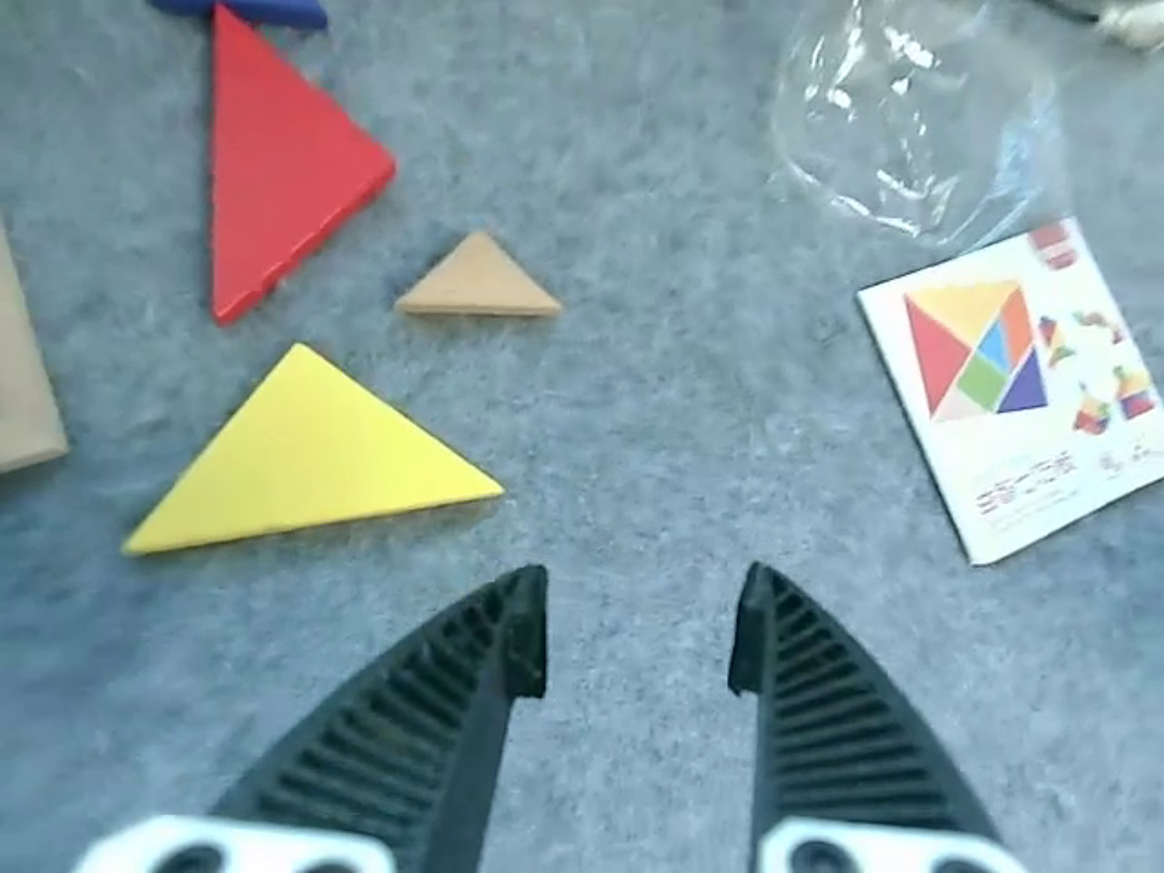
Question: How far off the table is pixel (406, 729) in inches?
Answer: About 5.5 in.

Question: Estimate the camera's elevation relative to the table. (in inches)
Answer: About 9.4 in.

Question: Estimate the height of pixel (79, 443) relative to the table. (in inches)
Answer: About 0.0 in.

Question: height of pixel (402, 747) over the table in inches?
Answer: About 5.6 in.

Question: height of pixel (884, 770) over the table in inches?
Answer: About 6.3 in.

